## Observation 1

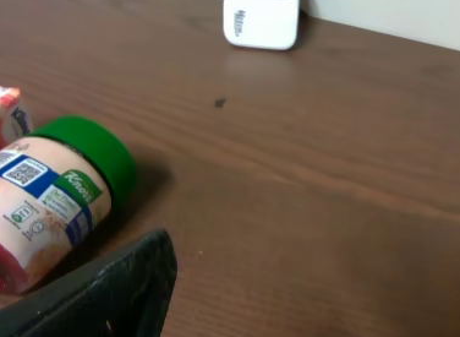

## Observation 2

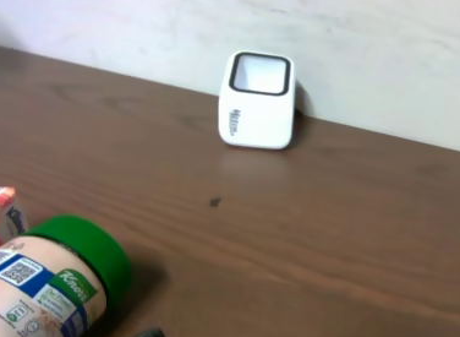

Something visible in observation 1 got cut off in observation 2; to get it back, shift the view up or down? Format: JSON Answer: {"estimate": "down"}
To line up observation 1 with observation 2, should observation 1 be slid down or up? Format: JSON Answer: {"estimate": "down"}
